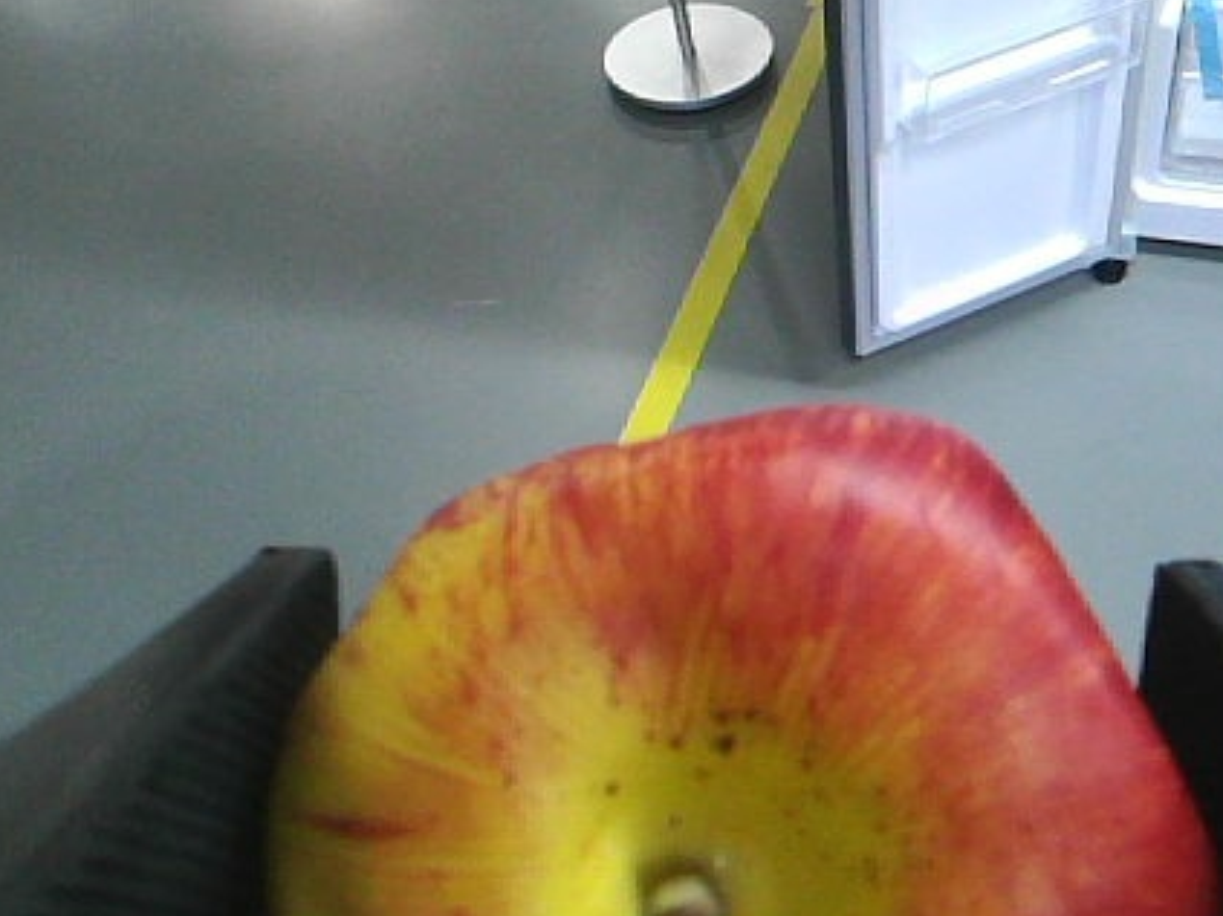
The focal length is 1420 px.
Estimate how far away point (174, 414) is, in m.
1.821
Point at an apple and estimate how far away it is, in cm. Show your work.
Pixel: (738, 729)
Edges: (293, 722), (1152, 722)
Apparent size = 1152 − 293 = 859 px
Physical size ≈ 6.0 cm
Depth = focal length × physical size / apparent size = 1420 × 6.0 / 859 = 9.9 cm
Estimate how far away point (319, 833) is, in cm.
9.7
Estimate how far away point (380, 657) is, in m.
0.101
